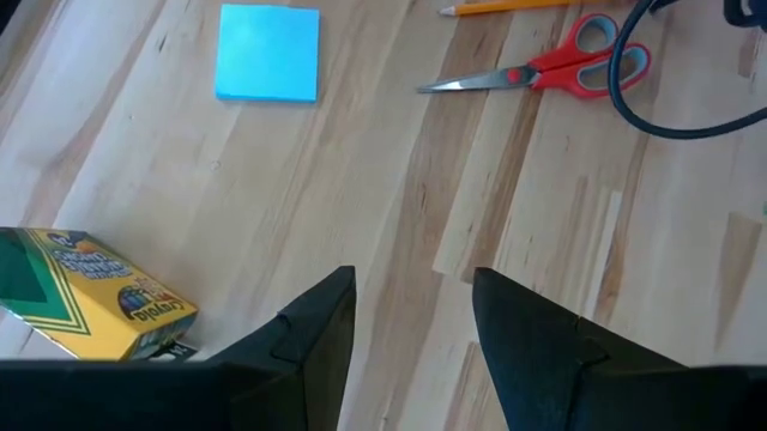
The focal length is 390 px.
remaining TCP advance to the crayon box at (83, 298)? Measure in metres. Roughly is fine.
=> 0.08 metres more.
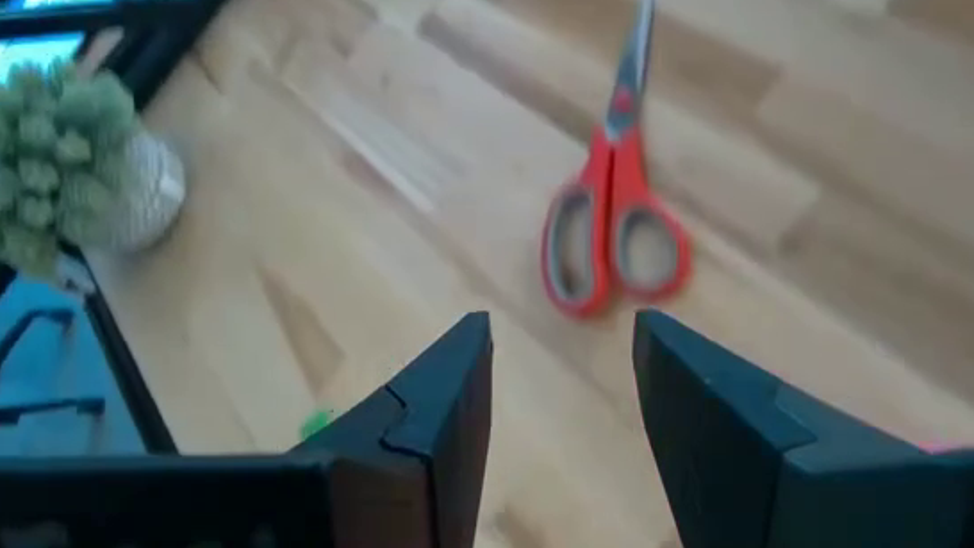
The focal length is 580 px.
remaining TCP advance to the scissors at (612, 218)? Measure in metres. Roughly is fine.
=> 0.18 metres more.
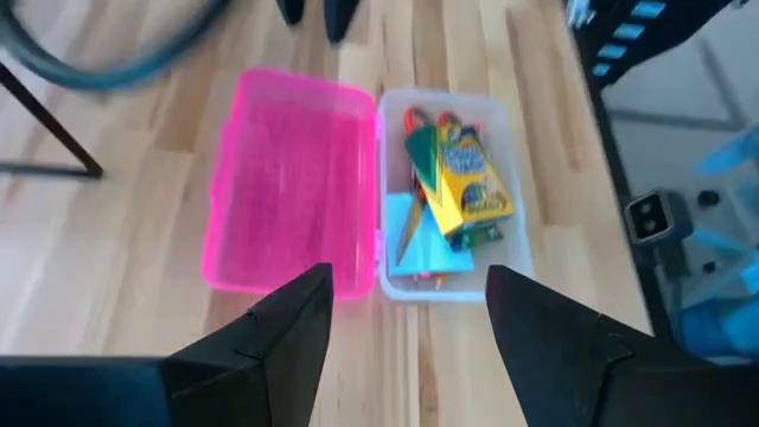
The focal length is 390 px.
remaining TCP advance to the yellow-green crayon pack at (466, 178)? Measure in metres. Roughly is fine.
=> 0.23 metres more.
